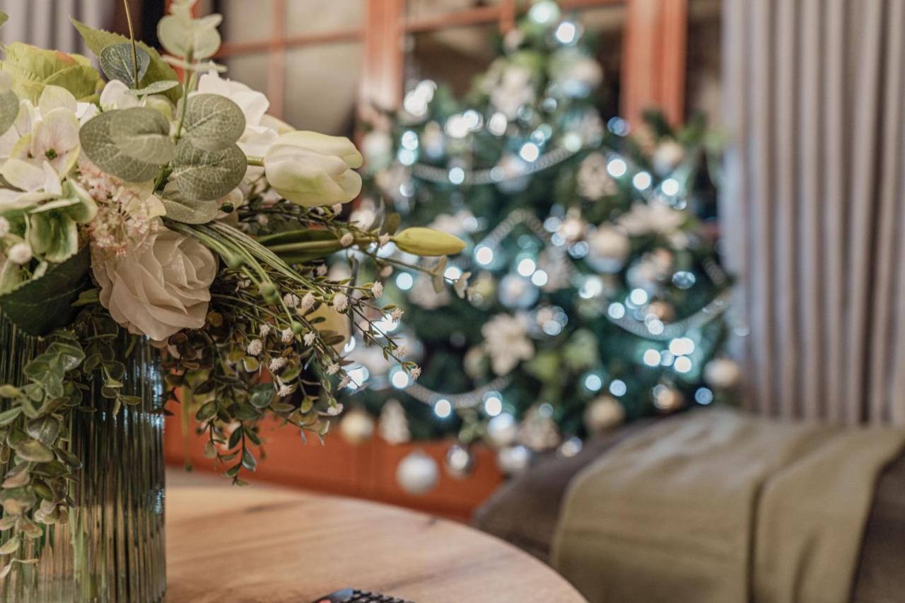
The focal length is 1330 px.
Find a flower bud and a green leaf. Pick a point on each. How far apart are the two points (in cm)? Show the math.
Flower bud: pixel (313, 168), depth ≈ 84.1 cm
Green leaf: pixel (153, 67), depth ≈ 86.2 cm
Gap in the image plane ≈ 12.6 cm
Depth gap = 86.2 − 84.1 = 2.1 cm
Total distance = √(gap in the image plane² + depth gap²) = √(12.6² + 2.1²) = 12.8 cm
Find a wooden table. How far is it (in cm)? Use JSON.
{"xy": [336, 551], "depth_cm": 109.4}
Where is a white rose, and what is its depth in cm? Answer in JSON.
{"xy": [158, 285], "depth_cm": 82.1}
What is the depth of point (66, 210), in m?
0.787
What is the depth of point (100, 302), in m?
0.839
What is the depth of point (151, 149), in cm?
78.5
